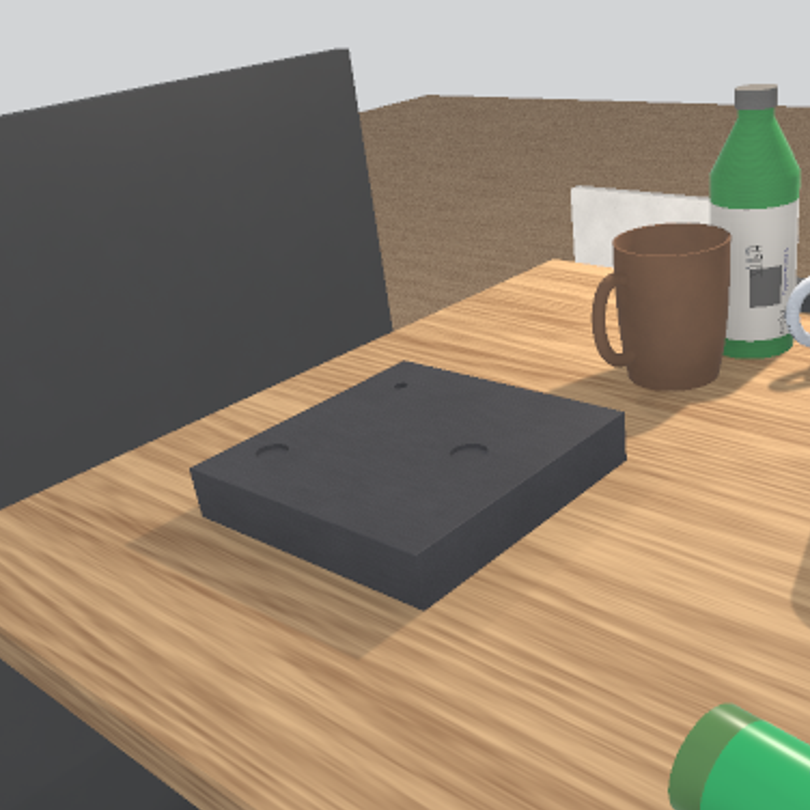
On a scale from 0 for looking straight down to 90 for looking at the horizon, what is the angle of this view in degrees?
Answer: 66 degrees
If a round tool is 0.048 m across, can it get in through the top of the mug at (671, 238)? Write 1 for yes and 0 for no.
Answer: 1
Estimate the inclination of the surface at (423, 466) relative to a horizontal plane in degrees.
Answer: 0 degrees
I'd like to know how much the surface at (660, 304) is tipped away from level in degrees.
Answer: 88 degrees
